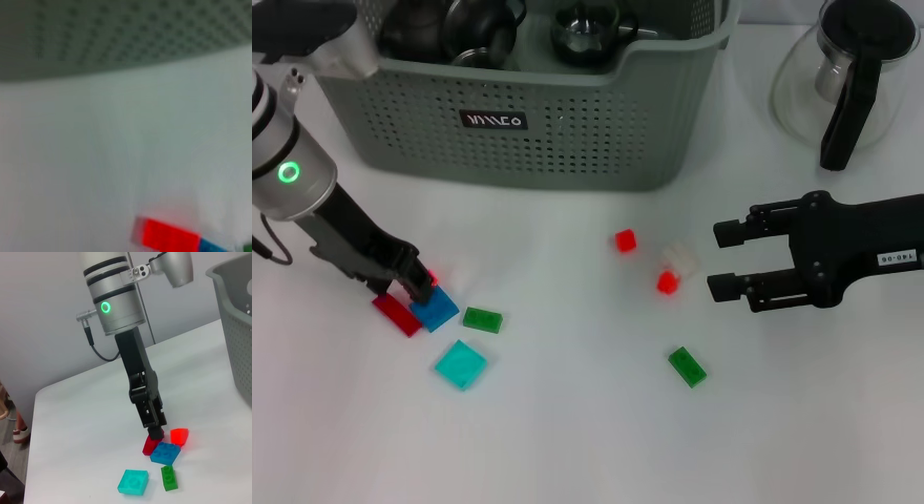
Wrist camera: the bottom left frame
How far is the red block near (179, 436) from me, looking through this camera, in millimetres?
450
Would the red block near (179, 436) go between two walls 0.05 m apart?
yes
